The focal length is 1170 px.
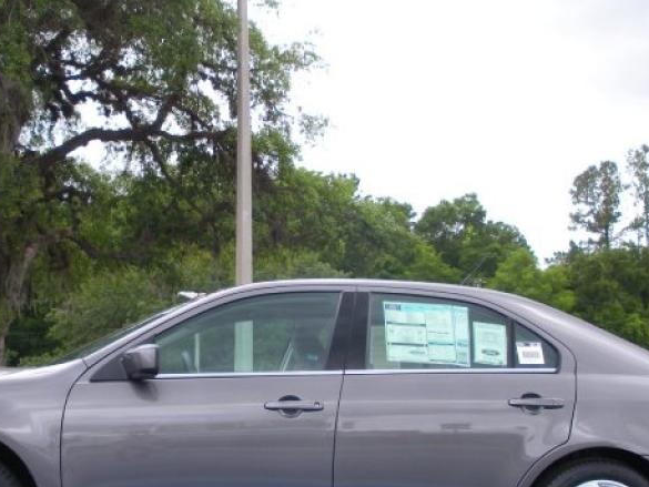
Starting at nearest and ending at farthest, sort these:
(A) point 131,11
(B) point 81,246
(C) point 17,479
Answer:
(C) point 17,479 < (A) point 131,11 < (B) point 81,246

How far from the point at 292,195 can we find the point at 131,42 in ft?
13.3

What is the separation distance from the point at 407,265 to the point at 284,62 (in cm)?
5446

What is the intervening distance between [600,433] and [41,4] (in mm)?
14100

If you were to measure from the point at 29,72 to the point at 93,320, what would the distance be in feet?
118

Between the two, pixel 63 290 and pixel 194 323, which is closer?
pixel 194 323

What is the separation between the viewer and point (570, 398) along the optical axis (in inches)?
220

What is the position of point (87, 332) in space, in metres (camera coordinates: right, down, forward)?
(-11.20, 4.19, 54.67)

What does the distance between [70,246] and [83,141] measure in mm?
3374

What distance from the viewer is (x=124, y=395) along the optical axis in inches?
211

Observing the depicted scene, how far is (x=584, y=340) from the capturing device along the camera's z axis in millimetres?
5808

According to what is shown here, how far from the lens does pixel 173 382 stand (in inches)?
214

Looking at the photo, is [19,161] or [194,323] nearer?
[194,323]

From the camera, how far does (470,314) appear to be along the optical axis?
19.0ft

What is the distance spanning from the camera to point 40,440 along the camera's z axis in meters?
5.22

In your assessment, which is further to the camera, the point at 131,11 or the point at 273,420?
the point at 131,11

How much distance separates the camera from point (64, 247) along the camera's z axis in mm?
24442

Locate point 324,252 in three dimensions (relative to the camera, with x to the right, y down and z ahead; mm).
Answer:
(-3, 183, 24286)

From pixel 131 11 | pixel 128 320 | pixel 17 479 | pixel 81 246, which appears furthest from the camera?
pixel 128 320

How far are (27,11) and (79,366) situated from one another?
13631mm

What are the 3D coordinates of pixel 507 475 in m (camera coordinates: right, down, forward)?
(0.84, 1.07, 5.44)

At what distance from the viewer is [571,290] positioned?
80096 mm

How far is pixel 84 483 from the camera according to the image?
523cm
